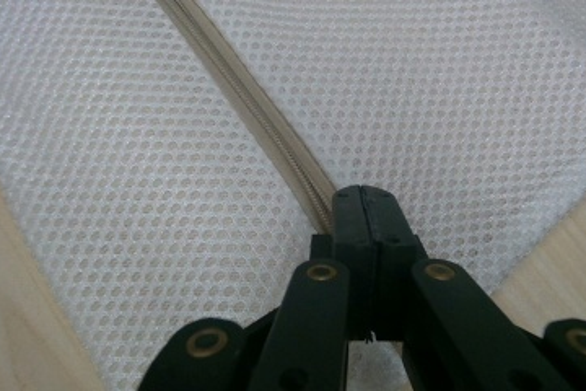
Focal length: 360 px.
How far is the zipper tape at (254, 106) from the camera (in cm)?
12.4
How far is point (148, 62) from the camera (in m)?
0.124
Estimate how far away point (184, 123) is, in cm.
11.9
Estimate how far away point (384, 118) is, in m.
0.120
